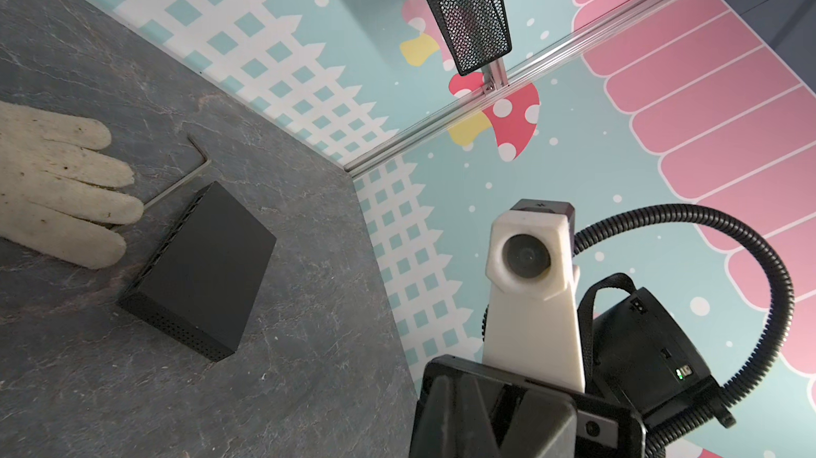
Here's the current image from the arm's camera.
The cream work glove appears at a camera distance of 0.274 meters.
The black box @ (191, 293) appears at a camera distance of 0.319 meters.
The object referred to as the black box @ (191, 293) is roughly 0.151 meters long.
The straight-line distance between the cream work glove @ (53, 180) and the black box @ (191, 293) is 0.129 meters.
